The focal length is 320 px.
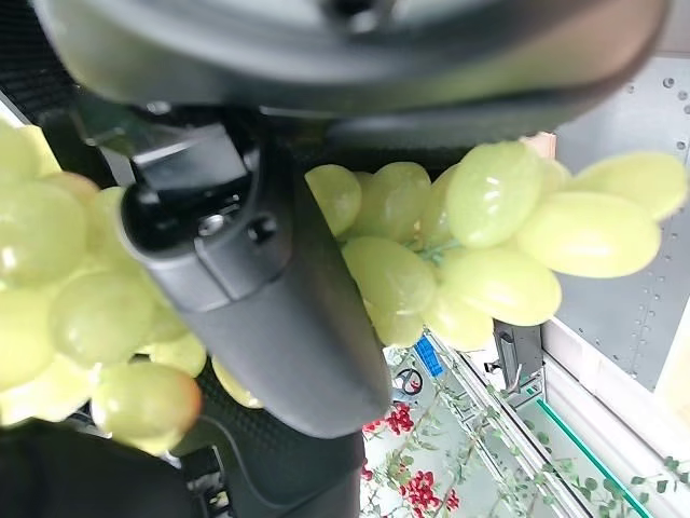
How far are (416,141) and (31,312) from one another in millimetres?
105

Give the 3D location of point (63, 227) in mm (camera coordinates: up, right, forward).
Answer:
(11, -75, 87)

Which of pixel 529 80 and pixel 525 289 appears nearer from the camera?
pixel 529 80

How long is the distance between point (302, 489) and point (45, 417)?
8.6 centimetres

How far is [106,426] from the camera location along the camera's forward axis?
0.09m

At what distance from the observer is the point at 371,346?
7.9cm

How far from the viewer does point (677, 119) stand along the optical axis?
1.242 ft

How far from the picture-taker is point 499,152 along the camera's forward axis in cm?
7.7

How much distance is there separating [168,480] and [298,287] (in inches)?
2.61

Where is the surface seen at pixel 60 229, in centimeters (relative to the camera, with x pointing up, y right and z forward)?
(1.1, -7.5, 8.7)

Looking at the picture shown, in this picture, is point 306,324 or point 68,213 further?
point 68,213

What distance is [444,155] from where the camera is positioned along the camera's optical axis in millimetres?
94

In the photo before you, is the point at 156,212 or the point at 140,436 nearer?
the point at 156,212

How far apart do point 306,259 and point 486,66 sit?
0.129 ft

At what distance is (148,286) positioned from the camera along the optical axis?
96 millimetres

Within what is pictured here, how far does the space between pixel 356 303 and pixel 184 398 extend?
0.07 m

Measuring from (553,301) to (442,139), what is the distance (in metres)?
0.06

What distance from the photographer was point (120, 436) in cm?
8.7

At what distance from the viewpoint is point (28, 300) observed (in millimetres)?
85

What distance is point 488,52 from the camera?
4.2 cm

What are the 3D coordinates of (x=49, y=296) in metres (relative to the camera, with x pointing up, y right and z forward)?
(-0.007, -0.079, 0.088)
